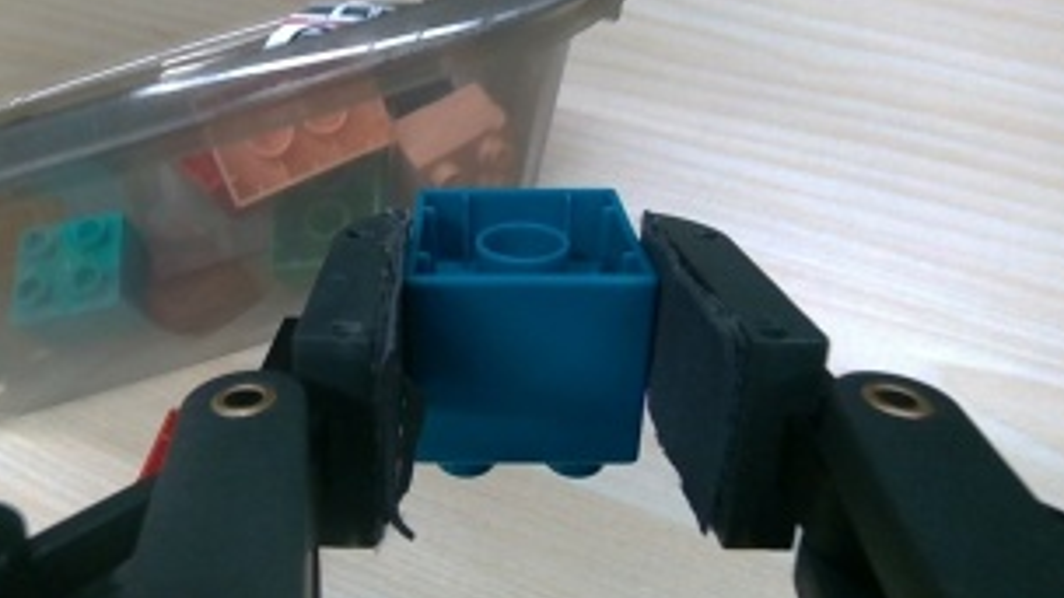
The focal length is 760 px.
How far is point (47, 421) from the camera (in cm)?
22.8
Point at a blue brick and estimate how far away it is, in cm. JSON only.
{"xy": [526, 302], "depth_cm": 8.9}
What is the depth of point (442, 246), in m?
0.108
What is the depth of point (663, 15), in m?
0.287
